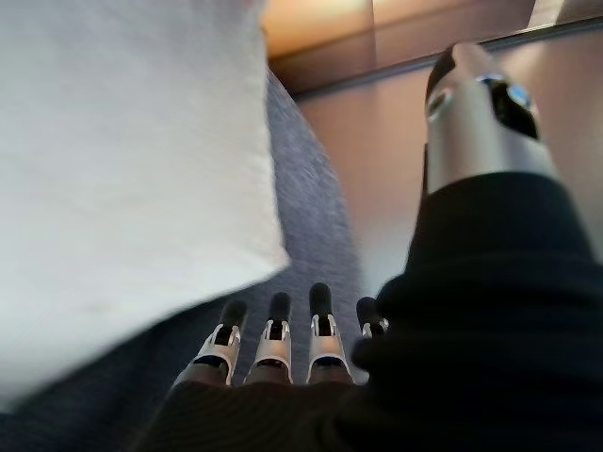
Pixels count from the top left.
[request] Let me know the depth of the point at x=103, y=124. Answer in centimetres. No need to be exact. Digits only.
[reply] 23
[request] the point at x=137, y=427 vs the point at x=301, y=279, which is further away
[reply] point at x=301, y=279
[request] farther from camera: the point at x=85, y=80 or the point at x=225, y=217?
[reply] point at x=225, y=217
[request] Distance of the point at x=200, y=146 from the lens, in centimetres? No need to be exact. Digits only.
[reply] 28
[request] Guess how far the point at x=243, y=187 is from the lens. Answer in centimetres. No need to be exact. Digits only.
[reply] 33
